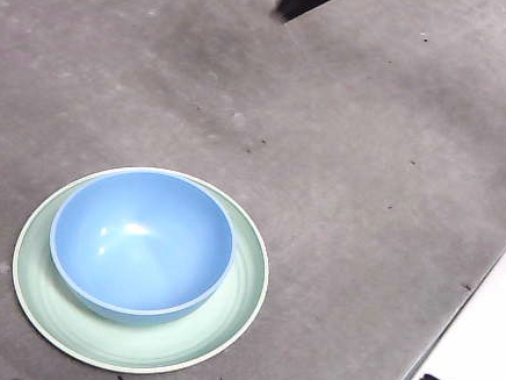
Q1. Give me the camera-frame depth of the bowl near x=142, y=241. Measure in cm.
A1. 45.5

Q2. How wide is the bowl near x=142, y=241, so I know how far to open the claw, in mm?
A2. 136

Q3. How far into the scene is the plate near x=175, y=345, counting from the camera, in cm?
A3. 40.5

